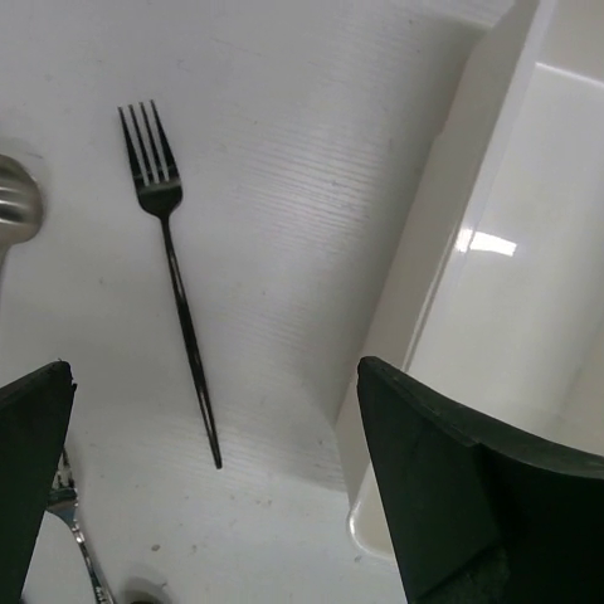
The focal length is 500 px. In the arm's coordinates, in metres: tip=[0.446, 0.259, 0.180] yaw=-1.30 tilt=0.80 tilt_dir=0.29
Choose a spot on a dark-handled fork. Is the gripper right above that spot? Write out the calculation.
Dark-handled fork: at (155, 173)
Spot straight below the gripper: (229, 320)
Error right in the image ≈ -0.040 m
Error up in the image ≈ 0.086 m
Image right, in the arm's axes = (cos(yaw), sin(yaw)) = (cos(-1.30), sin(-1.30)) = (0.267, -0.964)
Image up, in the arm's axes = (-sin(yaw), cos(yaw)) = (0.964, 0.267)
Move = error right × image right + error up × image up = -0.040 × (0.267, -0.964) + 0.086 × (0.964, 0.267) = (0.072, 0.062) m
Target = tip + move = (0.446, 0.259) + (0.072, 0.062) = (0.518, 0.321) m
Length of the move = √(0.072² + 0.062²) = 0.095 m
Lined up (within 0.02 m)? 0.095 ≥ 0.02, so no
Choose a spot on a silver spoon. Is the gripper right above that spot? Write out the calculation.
Silver spoon: at (0, 195)
Spot straight below the gripper: (229, 320)
Error right in the image ≈ -0.123 m
Error up in the image ≈ 0.073 m
Image right, in the arm's axes = (cos(yaw), sin(yaw)) = (cos(-1.30), sin(-1.30)) = (0.267, -0.964)
Image up, in the arm's axes = (-sin(yaw), cos(yaw)) = (0.964, 0.267)
Move = error right × image right + error up × image up = -0.123 × (0.267, -0.964) + 0.073 × (0.964, 0.267) = (0.038, 0.138) m
Target = tip + move = (0.446, 0.259) + (0.038, 0.138) = (0.484, 0.397) m
Length of the move = √(0.038² + 0.138²) = 0.143 m
Lined up (within 0.02 m)? 0.143 ≥ 0.02, so no
